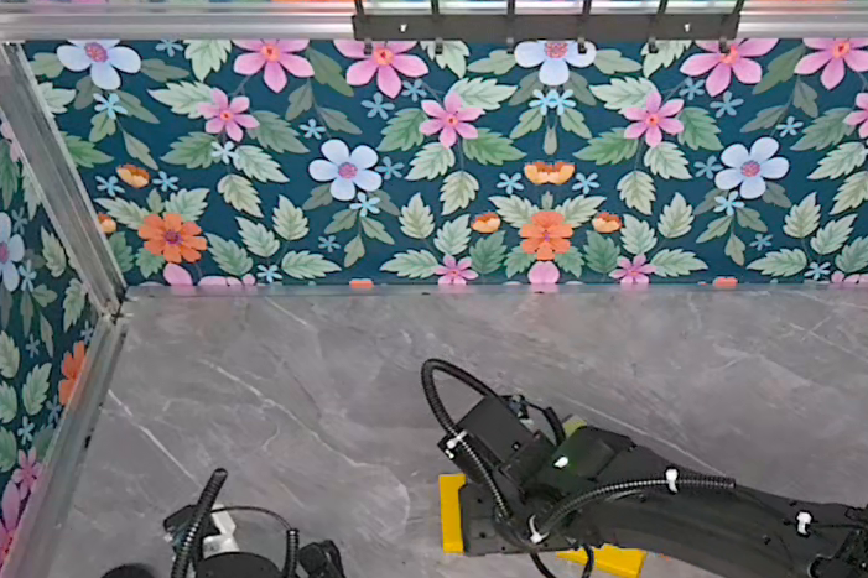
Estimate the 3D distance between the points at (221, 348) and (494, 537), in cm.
53.9
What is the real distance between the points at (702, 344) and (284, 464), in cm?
54.6
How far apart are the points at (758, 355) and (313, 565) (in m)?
0.661
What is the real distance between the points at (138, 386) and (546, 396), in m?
0.510
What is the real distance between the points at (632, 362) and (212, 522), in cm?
59.6
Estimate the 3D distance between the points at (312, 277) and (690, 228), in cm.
51.5
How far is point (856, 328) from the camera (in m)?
1.188
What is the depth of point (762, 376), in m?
1.141
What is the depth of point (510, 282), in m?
1.256
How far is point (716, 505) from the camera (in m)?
0.590
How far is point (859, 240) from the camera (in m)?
1.207
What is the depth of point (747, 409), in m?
1.117
